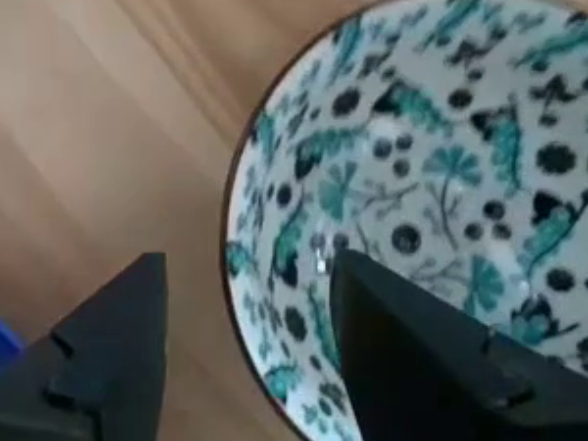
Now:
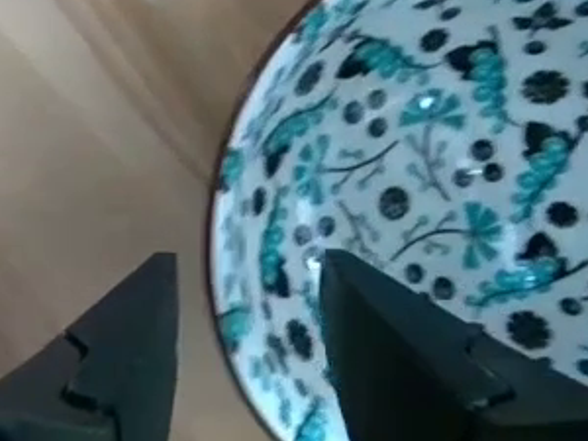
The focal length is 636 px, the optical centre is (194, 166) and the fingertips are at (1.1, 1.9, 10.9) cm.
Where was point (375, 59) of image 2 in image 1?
[407, 104]
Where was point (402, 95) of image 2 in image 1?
[428, 144]
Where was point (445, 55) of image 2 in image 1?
[470, 117]
